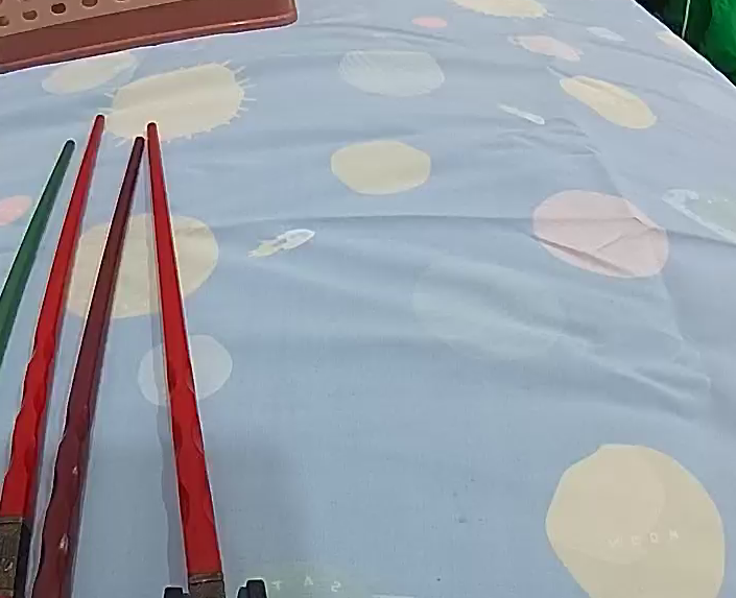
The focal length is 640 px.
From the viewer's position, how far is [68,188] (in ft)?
0.752

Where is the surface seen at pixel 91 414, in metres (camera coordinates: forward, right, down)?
(0.150, -0.069, 0.028)

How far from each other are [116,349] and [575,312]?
0.130m

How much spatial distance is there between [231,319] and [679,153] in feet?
0.697

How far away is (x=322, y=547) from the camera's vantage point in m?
0.128

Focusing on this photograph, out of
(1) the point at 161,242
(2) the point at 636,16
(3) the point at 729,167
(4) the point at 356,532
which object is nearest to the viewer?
(4) the point at 356,532

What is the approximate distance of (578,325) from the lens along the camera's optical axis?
0.179 meters

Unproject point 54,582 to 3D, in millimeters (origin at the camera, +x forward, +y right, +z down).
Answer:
(114, -64, 58)

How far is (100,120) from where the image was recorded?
266mm

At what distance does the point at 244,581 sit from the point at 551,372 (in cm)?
9.6

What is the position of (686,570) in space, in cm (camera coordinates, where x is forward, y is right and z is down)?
(12.7, 7.7, 5.5)

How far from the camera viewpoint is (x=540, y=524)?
0.440 feet

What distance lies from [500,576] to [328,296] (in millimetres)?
91

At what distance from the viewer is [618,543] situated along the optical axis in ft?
0.431

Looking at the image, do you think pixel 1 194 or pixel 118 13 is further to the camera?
pixel 118 13

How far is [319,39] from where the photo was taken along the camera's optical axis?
32.7 cm

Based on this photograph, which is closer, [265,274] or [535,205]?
[265,274]

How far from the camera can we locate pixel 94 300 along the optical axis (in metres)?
0.179

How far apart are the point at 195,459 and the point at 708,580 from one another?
0.407ft

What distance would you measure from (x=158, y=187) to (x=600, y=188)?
0.161 m

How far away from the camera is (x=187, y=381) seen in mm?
158

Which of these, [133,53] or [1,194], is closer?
[1,194]

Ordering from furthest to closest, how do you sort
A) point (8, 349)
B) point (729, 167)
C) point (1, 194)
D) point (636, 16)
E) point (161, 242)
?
point (636, 16) → point (729, 167) → point (1, 194) → point (161, 242) → point (8, 349)
